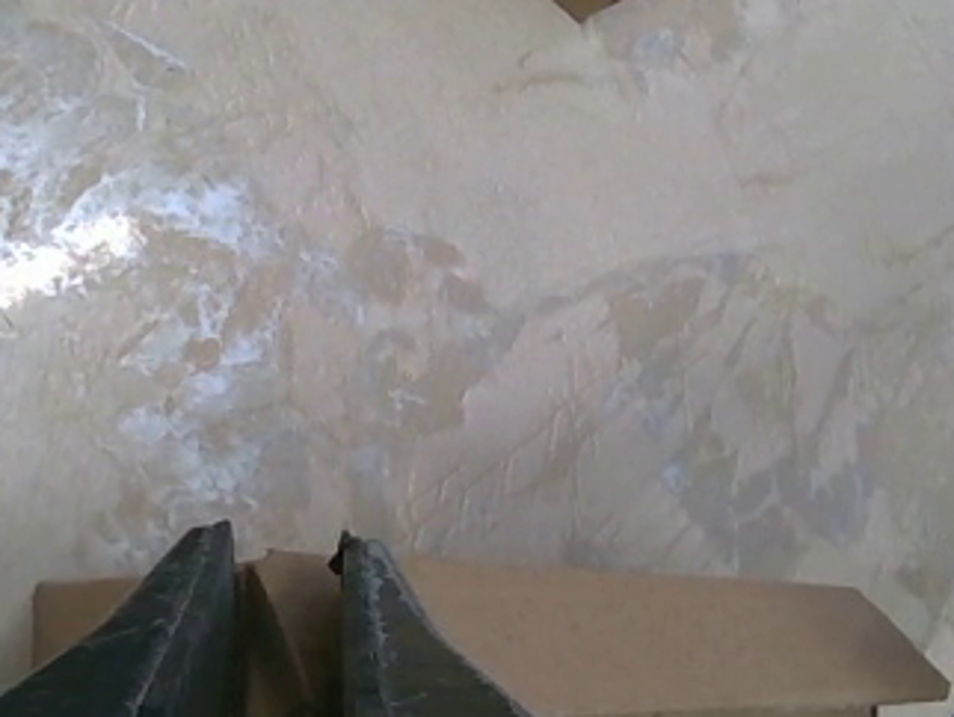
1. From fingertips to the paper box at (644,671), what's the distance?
around 58 millimetres
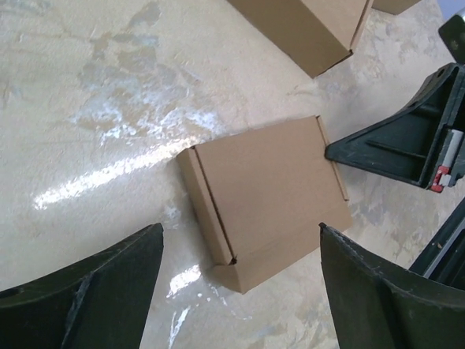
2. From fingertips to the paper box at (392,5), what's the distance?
around 416 millimetres
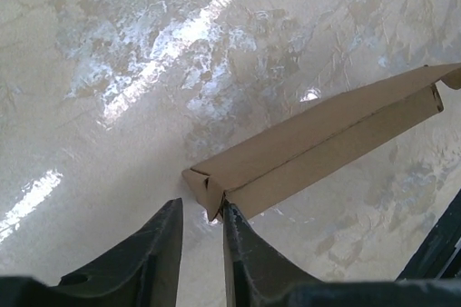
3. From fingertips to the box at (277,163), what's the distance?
around 41 millimetres
